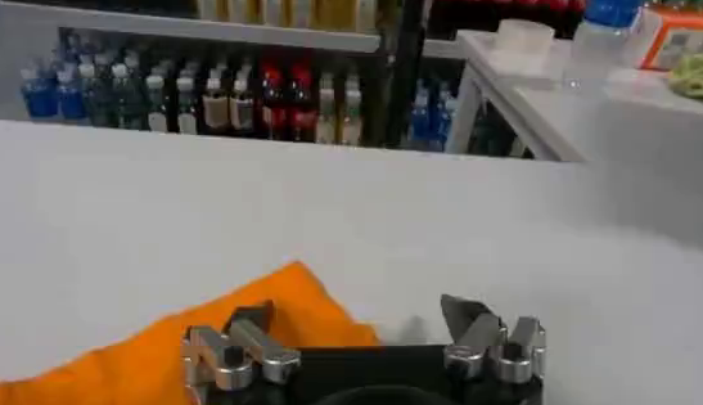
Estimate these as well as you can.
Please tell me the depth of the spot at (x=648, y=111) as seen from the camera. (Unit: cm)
Around 59.1 centimeters.
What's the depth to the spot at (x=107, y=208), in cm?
Around 28.6 centimeters.
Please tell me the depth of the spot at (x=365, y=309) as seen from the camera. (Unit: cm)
Around 23.5 centimeters.
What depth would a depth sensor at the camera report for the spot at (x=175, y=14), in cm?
Around 98.4 centimeters.
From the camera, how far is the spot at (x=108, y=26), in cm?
Around 96.6 centimeters.
